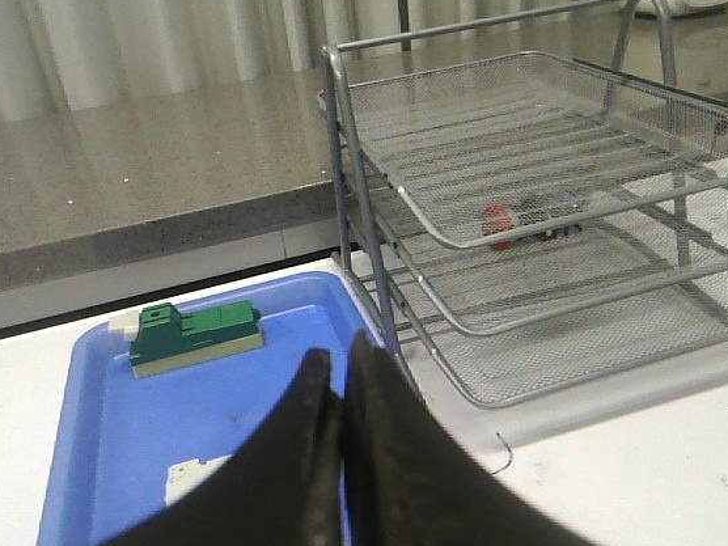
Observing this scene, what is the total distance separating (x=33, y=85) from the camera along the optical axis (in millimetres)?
1191

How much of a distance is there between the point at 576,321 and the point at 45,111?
3.547 ft

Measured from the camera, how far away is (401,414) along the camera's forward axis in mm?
92

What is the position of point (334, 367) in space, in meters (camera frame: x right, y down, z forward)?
(-0.026, 0.084, 0.575)

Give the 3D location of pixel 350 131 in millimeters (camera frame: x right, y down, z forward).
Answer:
(-11, -112, 504)

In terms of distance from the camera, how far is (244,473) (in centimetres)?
7.8

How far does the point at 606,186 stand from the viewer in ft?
1.535

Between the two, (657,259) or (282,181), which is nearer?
(657,259)

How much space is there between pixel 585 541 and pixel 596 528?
38.4 cm

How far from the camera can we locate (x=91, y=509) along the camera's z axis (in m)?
0.460

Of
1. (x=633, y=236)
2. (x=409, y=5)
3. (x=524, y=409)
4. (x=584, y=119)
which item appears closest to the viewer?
(x=524, y=409)

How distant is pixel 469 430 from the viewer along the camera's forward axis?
49.3 centimetres

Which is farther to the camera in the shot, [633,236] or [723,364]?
[633,236]

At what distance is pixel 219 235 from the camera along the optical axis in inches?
27.93

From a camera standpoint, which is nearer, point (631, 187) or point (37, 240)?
point (631, 187)

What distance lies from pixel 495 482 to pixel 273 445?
0.094ft

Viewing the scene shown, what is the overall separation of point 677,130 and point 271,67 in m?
0.958

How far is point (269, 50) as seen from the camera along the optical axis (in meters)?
1.292

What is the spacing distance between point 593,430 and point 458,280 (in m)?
0.214

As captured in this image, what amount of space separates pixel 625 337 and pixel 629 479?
6.02 inches

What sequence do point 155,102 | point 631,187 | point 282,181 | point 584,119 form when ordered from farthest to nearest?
point 155,102 → point 282,181 → point 584,119 → point 631,187

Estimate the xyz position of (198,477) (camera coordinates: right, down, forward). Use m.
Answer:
(-0.110, 0.135, 0.430)

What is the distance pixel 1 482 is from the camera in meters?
0.500
